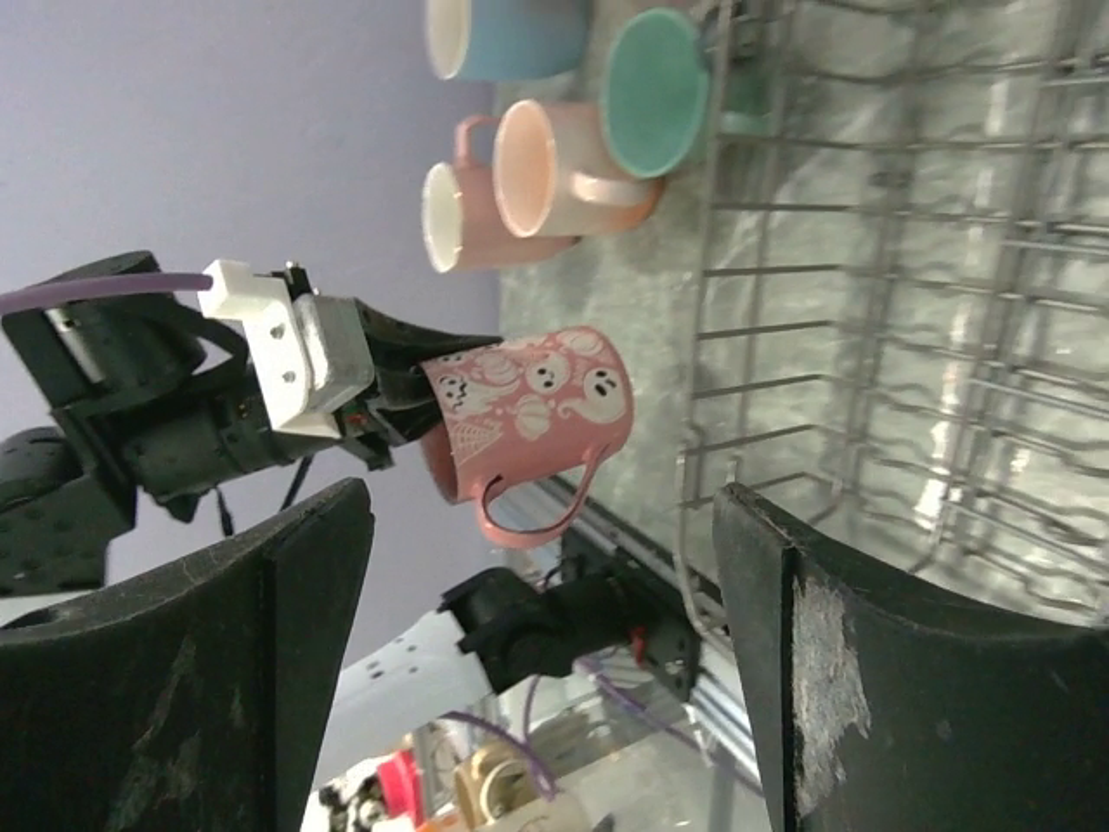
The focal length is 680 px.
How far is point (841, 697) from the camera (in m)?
0.082
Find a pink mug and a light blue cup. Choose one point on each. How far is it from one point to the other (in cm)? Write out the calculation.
Pink mug: at (538, 408), depth ≈ 37.9 cm
Light blue cup: at (479, 39), depth ≈ 47.2 cm
Offset in the image plane ≈ 26.2 cm
Depth offset = 47.2 - 37.9 = 9.3 cm
Total distance = sqrt(offset in the image plane^2 + depth offset^2) = sqrt(26.2^2 + 9.3^2) = 27.8 cm
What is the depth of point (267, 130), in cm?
62.2
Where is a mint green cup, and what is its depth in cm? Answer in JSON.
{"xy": [655, 85], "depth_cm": 41.0}
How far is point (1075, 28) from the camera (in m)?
0.248
